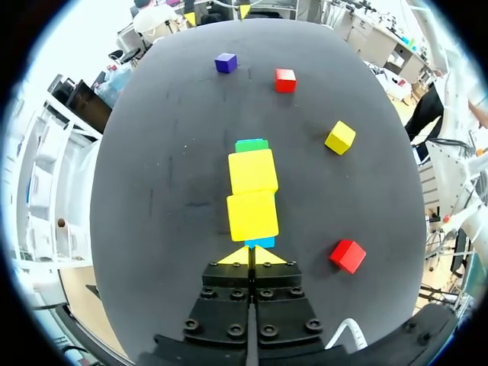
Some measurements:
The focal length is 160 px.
<question>How far is the red cube located at (348, 255) away from the blue cube located at (226, 62)? A rough figure will do.</question>
<answer>Estimated: 0.35 m.</answer>
<question>I'd like the distance from the camera to the bright yellow cube located at (252, 168). A rough figure will do.</question>
<answer>About 0.11 m.</answer>
<question>In the real world, how wide is the bright yellow cube located at (252, 168)? A rough figure will do.</question>
<answer>0.03 m, roughly.</answer>
